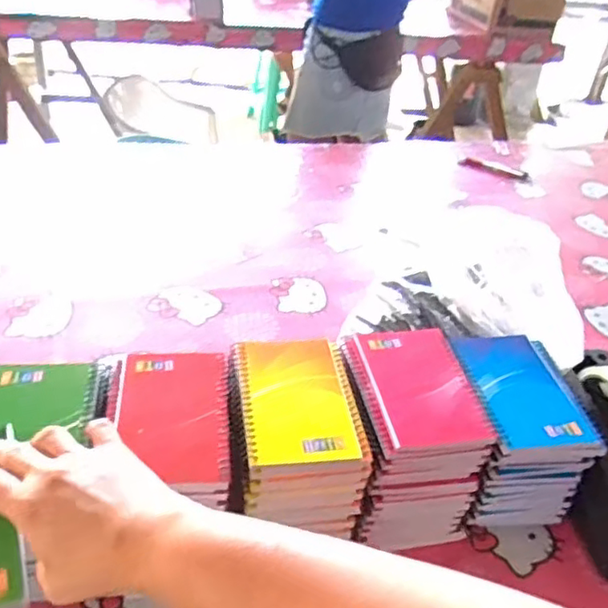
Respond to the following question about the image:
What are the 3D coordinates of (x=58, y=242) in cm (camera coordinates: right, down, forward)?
(-33.7, -8.4, 87.6)

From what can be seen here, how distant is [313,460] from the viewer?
458 millimetres

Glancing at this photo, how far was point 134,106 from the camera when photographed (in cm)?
217.5

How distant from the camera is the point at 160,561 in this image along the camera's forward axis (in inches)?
12.82

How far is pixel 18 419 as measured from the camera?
46.1 centimetres

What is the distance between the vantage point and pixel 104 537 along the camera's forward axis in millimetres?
339

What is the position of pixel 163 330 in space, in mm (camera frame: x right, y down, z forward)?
(-166, 31, 754)

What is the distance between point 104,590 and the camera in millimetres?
337

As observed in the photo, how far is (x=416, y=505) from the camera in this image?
1.745ft

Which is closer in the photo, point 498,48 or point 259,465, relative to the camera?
point 259,465

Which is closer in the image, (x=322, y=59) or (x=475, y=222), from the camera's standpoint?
(x=475, y=222)

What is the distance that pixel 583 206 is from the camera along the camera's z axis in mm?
1134

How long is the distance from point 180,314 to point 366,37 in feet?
4.159

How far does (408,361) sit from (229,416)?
0.168 metres

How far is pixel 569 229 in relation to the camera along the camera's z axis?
1.061 metres

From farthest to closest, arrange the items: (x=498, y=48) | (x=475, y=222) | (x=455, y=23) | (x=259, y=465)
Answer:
(x=455, y=23) → (x=498, y=48) → (x=475, y=222) → (x=259, y=465)

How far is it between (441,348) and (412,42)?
1796 mm

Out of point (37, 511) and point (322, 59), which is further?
point (322, 59)

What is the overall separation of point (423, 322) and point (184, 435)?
0.337m

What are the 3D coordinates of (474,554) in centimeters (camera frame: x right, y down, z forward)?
(14.9, 21.9, 55.7)

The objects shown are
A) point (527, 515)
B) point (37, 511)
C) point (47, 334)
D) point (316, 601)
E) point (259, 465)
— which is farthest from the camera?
point (47, 334)

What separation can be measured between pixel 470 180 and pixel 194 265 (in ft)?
1.997

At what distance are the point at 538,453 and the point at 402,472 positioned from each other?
0.112m
